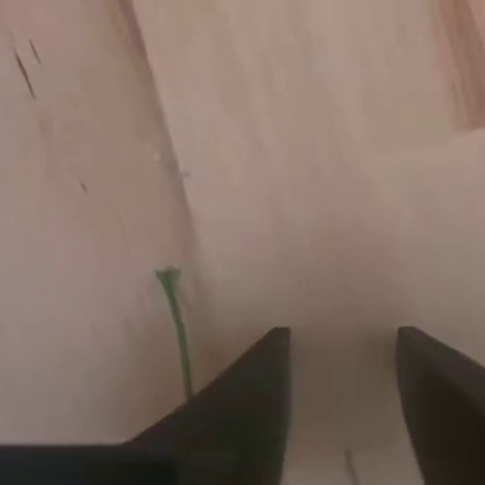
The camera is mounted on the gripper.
Q: In the wrist cam view, is the green stem up or down from where the gripper points, and by how much, in mm? Leave out the unit. Use signs: + is down.
A: -13
Q: Tell me the along-axis distance from the gripper's tips to the green stem. I need it in mm. Leave out the unit.
A: 10
Q: Relative to my gripper, is the green stem on the left or the right?
A: left
